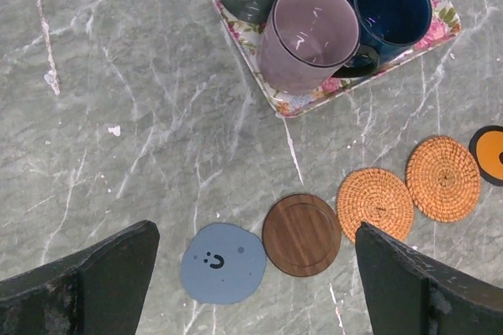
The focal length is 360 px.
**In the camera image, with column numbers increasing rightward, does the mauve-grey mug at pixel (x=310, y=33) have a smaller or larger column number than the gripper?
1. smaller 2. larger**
2

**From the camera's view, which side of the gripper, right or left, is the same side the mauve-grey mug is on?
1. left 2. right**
2

